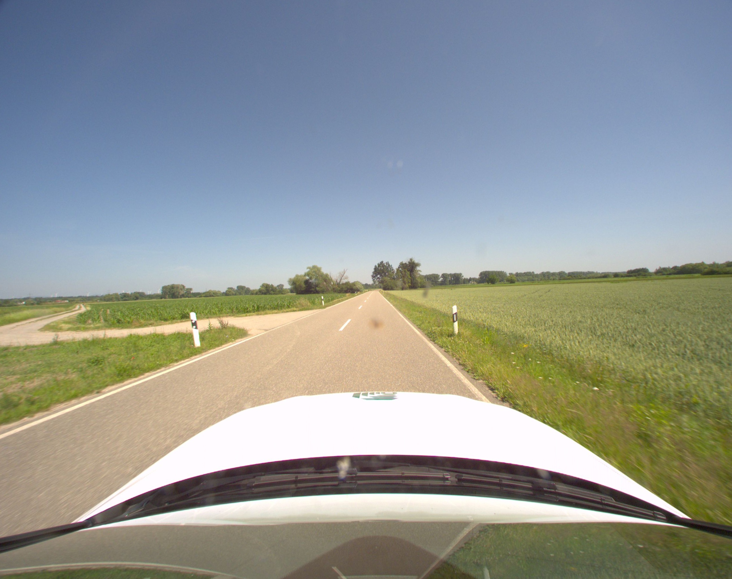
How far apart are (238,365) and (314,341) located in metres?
2.77

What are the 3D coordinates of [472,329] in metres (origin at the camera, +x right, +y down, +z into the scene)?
(3.05, 1.23, 8.20)

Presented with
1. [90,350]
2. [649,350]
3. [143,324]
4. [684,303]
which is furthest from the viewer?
[143,324]

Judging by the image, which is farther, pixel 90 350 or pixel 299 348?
pixel 90 350

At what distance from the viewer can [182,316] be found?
927 inches

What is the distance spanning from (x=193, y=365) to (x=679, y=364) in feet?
28.5

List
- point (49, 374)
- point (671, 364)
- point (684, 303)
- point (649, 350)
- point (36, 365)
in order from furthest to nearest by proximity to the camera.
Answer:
point (684, 303) → point (36, 365) → point (49, 374) → point (649, 350) → point (671, 364)

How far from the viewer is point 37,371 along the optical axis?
7.42 m

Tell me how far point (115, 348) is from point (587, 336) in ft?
49.5

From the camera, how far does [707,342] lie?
527 centimetres

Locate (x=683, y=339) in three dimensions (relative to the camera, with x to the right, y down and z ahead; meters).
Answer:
(6.39, 1.04, 5.61)

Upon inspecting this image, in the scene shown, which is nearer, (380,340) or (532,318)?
(380,340)

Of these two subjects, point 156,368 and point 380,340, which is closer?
point 156,368

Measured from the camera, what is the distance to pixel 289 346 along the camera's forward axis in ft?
24.8

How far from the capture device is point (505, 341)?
6.54m

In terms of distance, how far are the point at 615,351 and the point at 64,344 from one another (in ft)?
58.7

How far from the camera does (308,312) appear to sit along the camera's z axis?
19659 mm

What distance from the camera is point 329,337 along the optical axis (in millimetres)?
8763

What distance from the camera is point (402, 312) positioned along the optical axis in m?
17.3

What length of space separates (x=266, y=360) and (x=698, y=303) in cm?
2041

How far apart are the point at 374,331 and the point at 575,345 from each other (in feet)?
19.1

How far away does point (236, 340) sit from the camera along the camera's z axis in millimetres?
8802

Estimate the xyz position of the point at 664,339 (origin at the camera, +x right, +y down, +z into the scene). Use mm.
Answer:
(6098, 1067, 5700)
